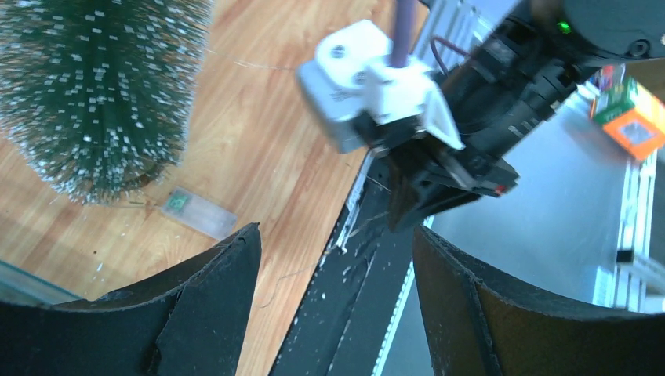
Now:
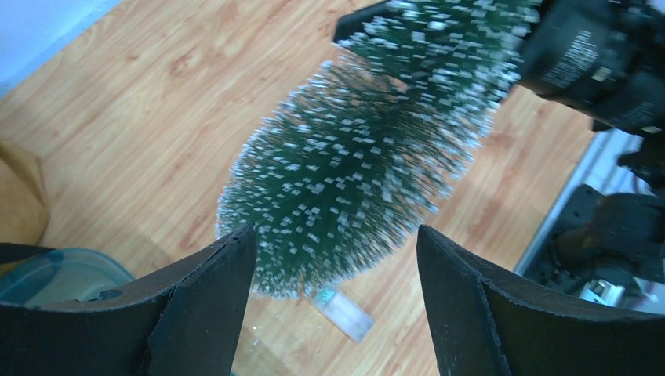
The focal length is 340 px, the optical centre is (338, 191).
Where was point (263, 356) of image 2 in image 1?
[111, 280]
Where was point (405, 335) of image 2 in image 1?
[272, 228]
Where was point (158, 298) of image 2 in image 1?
on the gripper
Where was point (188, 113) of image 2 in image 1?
out of view
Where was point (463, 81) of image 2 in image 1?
moved
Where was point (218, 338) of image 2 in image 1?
on the gripper
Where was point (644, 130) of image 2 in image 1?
moved
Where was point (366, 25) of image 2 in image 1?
out of view
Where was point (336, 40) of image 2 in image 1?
out of view
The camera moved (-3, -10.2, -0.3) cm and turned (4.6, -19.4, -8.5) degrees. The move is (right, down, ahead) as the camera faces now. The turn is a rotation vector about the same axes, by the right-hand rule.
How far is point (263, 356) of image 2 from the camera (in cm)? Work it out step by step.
Same point in image 1: (111, 280)
Lens distortion: small
With the camera's turn undone = (111, 280) rotated by (-4.6, 19.4, 8.5) degrees = (238, 272)
Parallax in y = 272 - 356 = -84 px
Pixels from centre = 272 - 191 = 81 px
Depth = (focal length * move down - pixels from centre * move ahead) / parallax = (340 * (-10.2) - 81 * (-0.3)) / (-84) = (-3468 - (-24.3)) / (-84) = -3443.7 / (-84) = 41.0 cm
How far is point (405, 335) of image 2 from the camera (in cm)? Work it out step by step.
Same point in image 1: (272, 228)
Lens distortion: small
With the camera's turn undone = (272, 228) rotated by (-4.6, 19.4, 8.5) degrees = (381, 254)
Parallax in y = 254 - 335 = -81 px
Pixels from centre = 254 - 191 = 63 px
Depth = (focal length * move down - pixels from centre * move ahead) / parallax = (340 * (-10.2) - 63 * (-0.3)) / (-81) = (-3468 - (-18.9)) / (-81) = -3449.1 / (-81) = 42.6 cm
